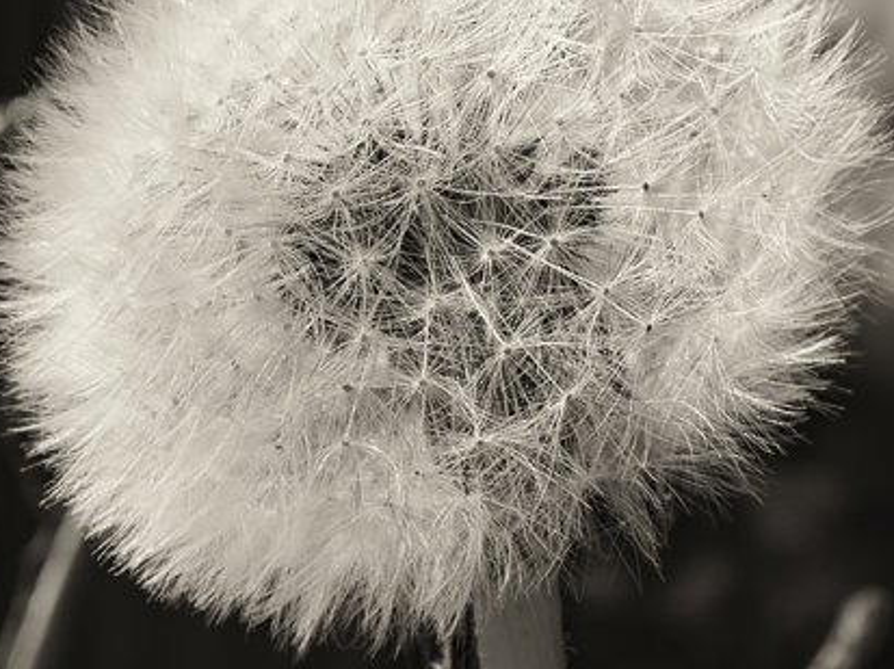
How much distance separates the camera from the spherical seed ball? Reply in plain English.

From the look of it, the spherical seed ball is 13.3 cm from the camera.

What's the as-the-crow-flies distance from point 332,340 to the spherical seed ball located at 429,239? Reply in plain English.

Point 332,340 and the spherical seed ball located at 429,239 sit about 0.7 cm from each other.

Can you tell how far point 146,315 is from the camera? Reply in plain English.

The z-distance from the camera to point 146,315 is 13.8 cm.

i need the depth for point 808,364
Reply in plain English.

Point 808,364 lies at roughly 14.0 cm from the camera.

